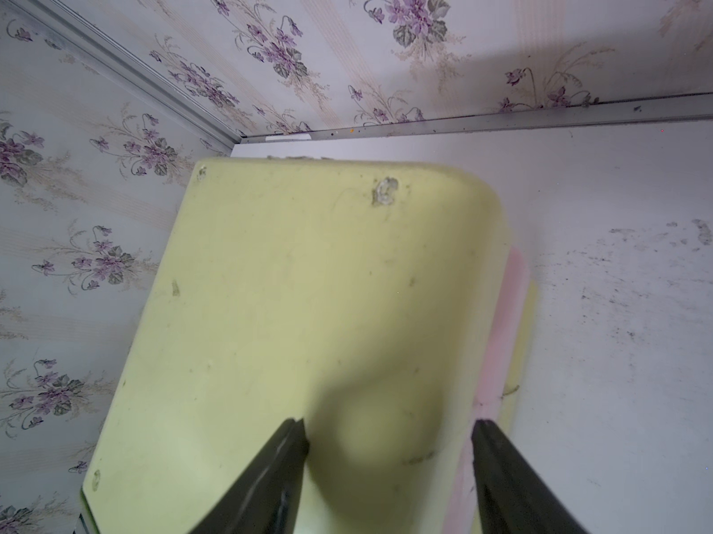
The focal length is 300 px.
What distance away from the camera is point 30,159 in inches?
20.19

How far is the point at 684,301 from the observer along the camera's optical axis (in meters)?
0.207

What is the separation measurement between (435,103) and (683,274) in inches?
12.01

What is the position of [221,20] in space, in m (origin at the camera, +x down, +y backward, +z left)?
(-0.293, -0.398, 0.170)

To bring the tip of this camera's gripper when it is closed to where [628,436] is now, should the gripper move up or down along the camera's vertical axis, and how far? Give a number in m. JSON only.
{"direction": "down", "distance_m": 0.069}

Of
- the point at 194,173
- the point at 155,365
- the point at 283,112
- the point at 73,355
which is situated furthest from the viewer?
the point at 73,355

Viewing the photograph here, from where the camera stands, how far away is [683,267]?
0.211m

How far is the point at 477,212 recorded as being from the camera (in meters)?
0.089

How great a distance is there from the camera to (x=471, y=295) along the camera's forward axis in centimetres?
8.8

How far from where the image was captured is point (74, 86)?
530 millimetres

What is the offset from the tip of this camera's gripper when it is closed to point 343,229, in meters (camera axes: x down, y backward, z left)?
(-0.063, -0.015, 0.013)

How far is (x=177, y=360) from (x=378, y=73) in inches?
14.41

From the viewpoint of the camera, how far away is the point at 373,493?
8.4 cm

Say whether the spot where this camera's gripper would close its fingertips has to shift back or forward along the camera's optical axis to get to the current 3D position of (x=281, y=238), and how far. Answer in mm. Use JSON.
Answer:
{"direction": "forward", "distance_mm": 34}

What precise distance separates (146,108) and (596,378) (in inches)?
31.02

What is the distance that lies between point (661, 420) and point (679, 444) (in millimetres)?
15

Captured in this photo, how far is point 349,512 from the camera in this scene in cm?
8.7

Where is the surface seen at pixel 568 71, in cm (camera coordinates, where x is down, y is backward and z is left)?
(-18.0, -27.6, -21.0)

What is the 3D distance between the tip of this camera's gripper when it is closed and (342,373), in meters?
0.023

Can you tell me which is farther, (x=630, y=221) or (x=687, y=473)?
(x=630, y=221)

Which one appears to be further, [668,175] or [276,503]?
[668,175]

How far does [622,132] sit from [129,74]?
0.722 m

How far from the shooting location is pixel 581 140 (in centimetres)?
27.6

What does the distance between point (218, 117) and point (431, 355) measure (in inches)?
27.92

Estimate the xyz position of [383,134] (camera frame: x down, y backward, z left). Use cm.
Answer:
(-18.0, -43.4, -4.3)

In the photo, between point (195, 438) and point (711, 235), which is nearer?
point (195, 438)

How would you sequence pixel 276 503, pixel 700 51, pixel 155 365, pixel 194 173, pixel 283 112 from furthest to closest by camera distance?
pixel 283 112 > pixel 700 51 > pixel 194 173 > pixel 155 365 > pixel 276 503
